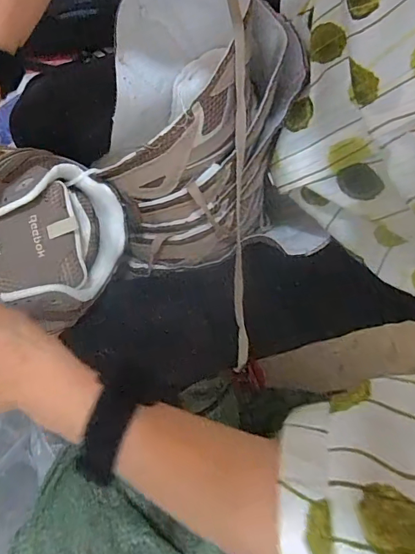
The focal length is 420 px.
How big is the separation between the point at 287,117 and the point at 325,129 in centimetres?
3.0

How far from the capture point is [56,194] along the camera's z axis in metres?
0.32

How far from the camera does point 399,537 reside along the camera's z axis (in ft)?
0.74

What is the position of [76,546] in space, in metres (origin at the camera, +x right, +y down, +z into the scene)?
(-0.128, 0.227, 0.448)

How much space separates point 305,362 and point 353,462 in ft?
0.67

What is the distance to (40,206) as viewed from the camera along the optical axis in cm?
31.0

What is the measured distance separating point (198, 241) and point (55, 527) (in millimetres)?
305

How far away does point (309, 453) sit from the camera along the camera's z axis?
25.3cm

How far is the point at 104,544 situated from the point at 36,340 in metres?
0.28

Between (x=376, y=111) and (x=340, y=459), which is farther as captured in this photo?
(x=376, y=111)

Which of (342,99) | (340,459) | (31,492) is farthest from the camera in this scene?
(31,492)

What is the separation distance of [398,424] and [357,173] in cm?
17.6

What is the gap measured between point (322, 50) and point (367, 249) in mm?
168

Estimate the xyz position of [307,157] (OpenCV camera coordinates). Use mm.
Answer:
(77, -104, 351)

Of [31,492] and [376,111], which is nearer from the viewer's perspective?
[376,111]

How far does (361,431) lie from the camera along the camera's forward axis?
263 millimetres

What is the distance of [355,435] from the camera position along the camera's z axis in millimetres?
262

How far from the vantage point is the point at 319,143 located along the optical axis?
13.60 inches

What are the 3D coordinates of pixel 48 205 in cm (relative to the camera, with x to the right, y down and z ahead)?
(-12.6, -6.0, 31.3)

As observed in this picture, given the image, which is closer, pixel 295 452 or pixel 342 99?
pixel 295 452

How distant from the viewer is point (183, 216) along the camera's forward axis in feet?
1.17

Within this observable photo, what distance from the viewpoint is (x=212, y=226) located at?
0.36 m

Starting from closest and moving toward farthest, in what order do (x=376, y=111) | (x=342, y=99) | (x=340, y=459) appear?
(x=340, y=459), (x=376, y=111), (x=342, y=99)
